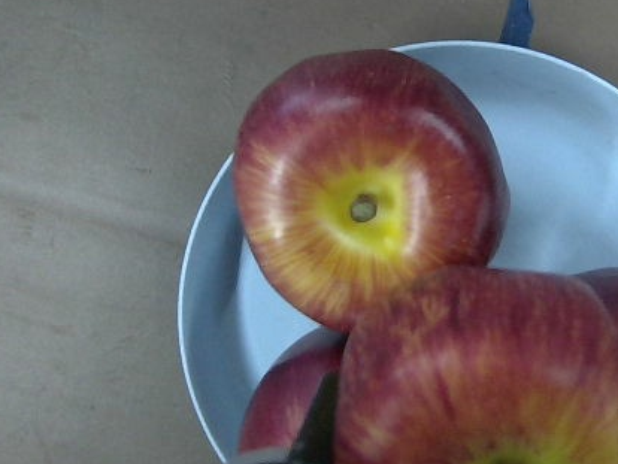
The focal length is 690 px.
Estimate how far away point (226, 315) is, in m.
0.24
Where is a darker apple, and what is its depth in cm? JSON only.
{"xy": [370, 187], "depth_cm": 17.1}
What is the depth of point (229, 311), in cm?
24.0
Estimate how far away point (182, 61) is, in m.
0.24
